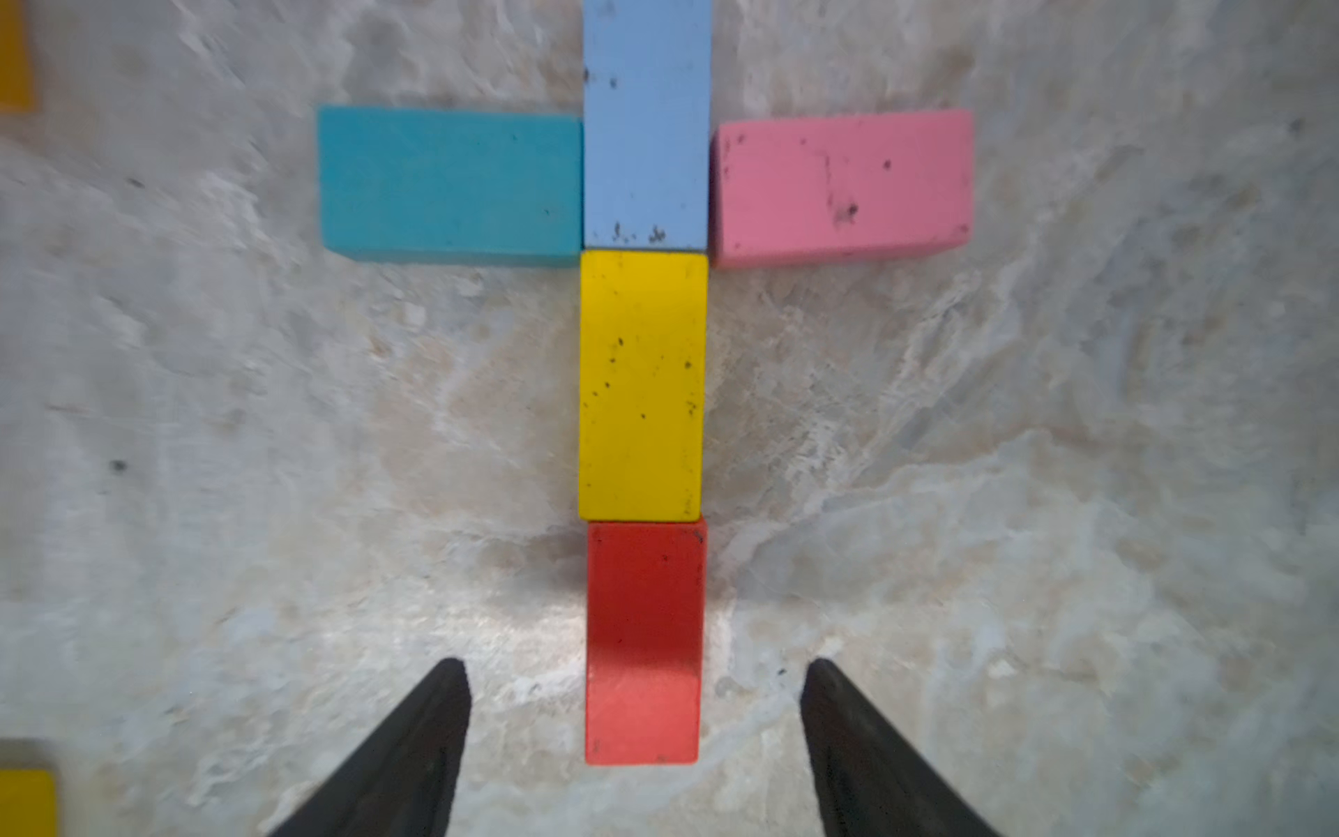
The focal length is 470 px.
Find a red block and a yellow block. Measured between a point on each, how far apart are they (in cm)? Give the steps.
Red block: at (644, 559), depth ≈ 11.5 cm
Yellow block: at (644, 291), depth ≈ 11.0 cm
Offset in the image plane ≈ 6.0 cm
Depth offset = 11.5 − 11.0 = 0.5 cm
Distance = √(offset in the image plane² + depth offset²) = √(6.0² + 0.5²) = 6.0 cm
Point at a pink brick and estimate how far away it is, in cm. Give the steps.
Pixel: (844, 187)
Edge pixels: (712, 196), (972, 182)
Span in the image = √((972 − 712)² + (196 − 182)²) = 260 px
Real span ≈ 6.2 cm
Distance = focal length × real span / span in the image = 470 × 6.2 / 260 = 11.2 cm
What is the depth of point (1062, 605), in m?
0.138
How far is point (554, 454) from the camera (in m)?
0.127
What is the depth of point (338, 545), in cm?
12.6
